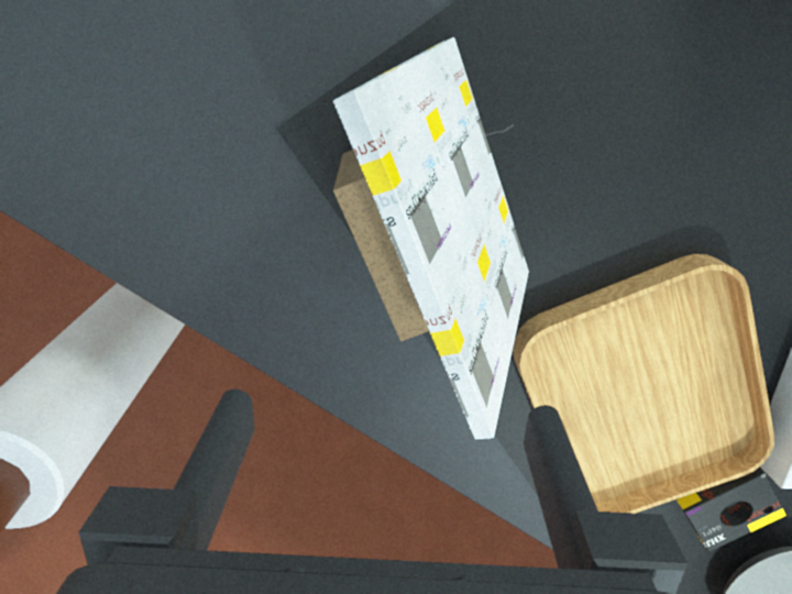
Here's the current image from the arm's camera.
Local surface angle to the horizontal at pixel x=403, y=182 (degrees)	69°
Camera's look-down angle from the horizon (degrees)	66°
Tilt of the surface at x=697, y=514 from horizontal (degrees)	1°
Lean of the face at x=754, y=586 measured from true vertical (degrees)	90°
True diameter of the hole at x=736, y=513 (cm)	3 cm
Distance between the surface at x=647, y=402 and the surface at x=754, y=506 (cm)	14 cm
